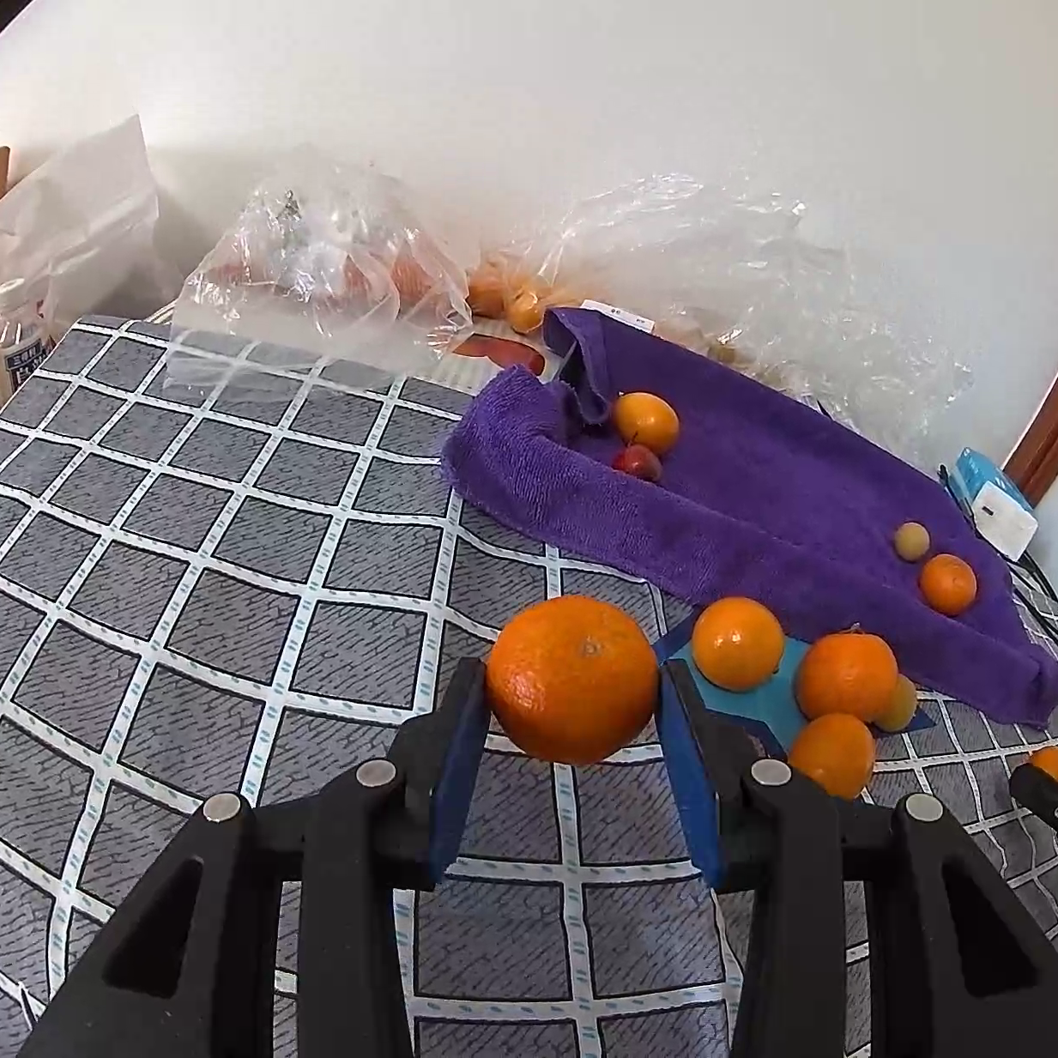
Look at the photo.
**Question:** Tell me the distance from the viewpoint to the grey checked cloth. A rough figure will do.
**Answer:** 13cm.

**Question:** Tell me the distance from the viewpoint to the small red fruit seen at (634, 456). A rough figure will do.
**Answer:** 24cm.

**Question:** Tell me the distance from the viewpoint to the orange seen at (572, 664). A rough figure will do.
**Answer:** 11cm.

